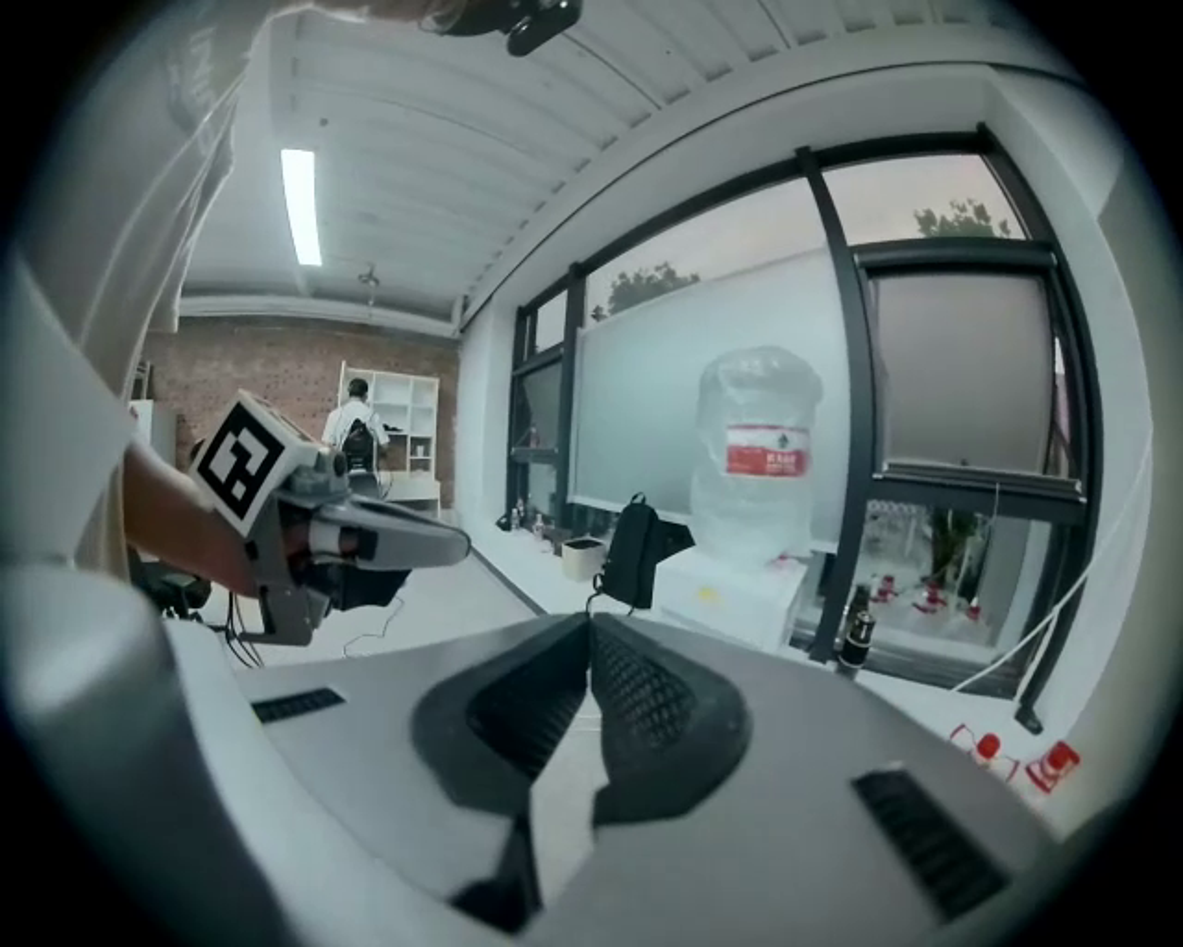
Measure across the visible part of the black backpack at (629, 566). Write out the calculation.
Physical size ≈ 46.2 cm
Edges: (620, 600), (648, 506)
Size in pixels = √((648 − 620)² + (600 − 506)²) = 98 px
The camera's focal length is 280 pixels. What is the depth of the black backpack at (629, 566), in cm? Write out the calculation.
Distance from the camera = focal length × physical size ÷ size in pixels = 280 × 46.2 ÷ 98 = 132.0 cm
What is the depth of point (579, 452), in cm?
189.9
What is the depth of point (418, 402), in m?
2.619
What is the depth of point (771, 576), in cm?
50.7
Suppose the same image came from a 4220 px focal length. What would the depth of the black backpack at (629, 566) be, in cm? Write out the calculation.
Distance from the camera = focal length × physical size ÷ size in pixels = 4220 × 46.2 ÷ 98 = 1989.4 cm
